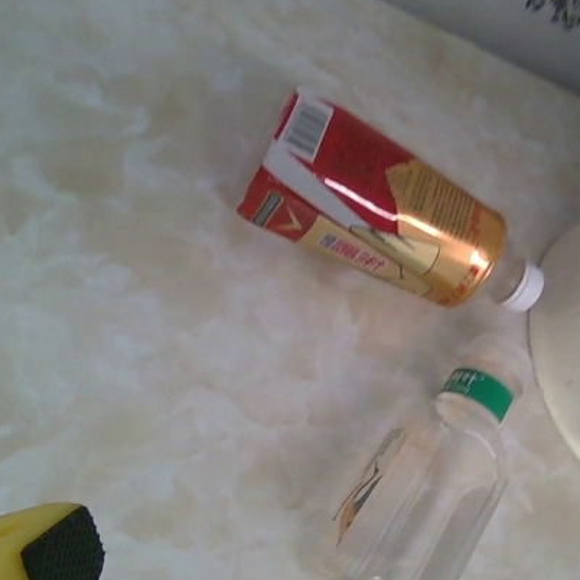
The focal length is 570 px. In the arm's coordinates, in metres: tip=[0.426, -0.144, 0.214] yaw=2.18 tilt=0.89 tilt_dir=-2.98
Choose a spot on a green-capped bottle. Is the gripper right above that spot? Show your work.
Green-capped bottle: pixel (419, 527)
Where the gripper would land: (172, 523)
Gap right in the image ≈ 0.106 m
Gap up in the image ≈ -0.001 m
Image right, in the arm's axes = (cos(yaw), sin(yaw)) = (cos(2.18), sin(2.18)) = (-0.572, 0.820)
Image up, in the arm's axes = (-sin(yaw), cos(yaw)) = (-0.820, -0.572)
Move = gap right × image right + gap up × image up = 0.106 × (-0.572, 0.820) + (-0.001) × (-0.820, -0.572) = (-0.060, 0.087) m
Goal = tip + move = (0.426, -0.144) + (-0.060, 0.087) = (0.366, -0.057) m
Length of the move = √((-0.060)² + 0.087²) = 0.106 m
Lined up (within 0.02 m)? 0.106 ≥ 0.02, so no
